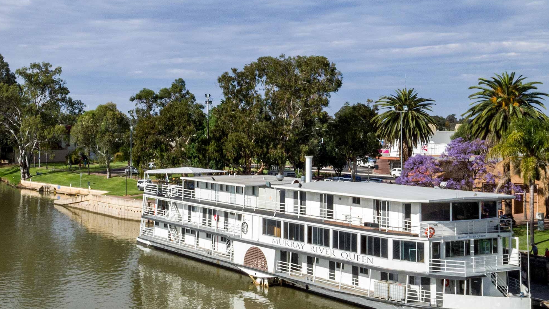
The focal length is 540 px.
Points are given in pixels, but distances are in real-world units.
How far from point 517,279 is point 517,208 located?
24.9 m

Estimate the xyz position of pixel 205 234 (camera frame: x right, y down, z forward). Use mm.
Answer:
(-5600, 6471, 44100)

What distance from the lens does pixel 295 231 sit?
36279mm

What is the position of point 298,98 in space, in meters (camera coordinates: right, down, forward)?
(3.00, -7.07, 68.57)

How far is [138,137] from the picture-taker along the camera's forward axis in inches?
2990

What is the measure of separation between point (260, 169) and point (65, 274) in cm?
3398

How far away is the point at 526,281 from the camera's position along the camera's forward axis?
3446cm

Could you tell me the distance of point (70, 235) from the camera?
184 feet

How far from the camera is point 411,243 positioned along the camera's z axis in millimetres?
30250

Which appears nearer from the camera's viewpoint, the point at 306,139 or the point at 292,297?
the point at 292,297

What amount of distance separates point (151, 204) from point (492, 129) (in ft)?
110

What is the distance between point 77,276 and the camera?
40646mm

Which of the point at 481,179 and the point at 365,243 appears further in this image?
the point at 481,179

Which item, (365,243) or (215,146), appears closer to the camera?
(365,243)

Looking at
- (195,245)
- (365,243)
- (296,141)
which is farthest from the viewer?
(296,141)

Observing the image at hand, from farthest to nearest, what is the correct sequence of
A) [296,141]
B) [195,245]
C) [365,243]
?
[296,141] > [195,245] > [365,243]

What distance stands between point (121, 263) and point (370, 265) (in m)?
22.7

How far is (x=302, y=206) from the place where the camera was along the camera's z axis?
36376 mm

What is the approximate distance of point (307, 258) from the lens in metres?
36.0

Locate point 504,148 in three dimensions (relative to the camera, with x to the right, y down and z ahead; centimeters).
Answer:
(1722, -47, 4045)

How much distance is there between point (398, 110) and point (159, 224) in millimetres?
31782

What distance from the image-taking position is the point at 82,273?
4124cm

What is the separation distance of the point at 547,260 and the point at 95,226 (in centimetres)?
4721
